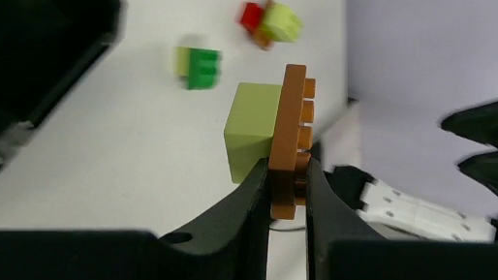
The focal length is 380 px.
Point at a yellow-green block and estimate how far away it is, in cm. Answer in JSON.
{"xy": [249, 138], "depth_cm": 14.4}
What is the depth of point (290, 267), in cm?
77.2
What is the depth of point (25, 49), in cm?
29.5
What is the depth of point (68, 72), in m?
0.29
